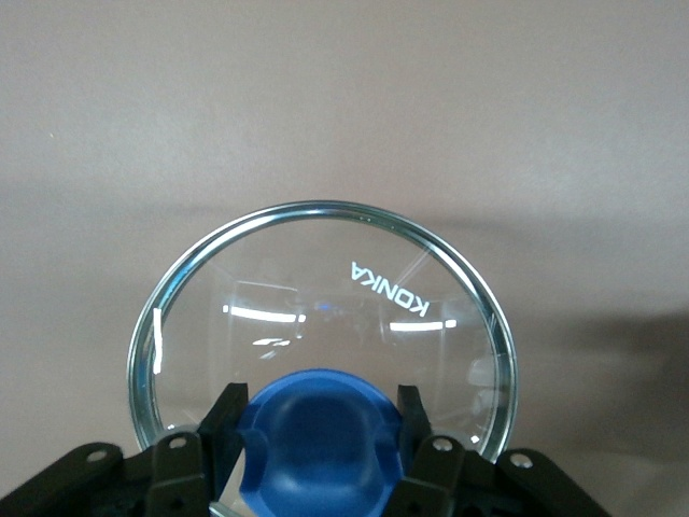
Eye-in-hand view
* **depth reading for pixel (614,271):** 36.0 centimeters.
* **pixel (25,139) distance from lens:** 33.5 centimeters.
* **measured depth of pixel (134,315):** 36.1 centimeters.
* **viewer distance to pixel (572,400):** 38.1 centimeters.
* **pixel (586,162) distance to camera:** 34.4 centimeters.
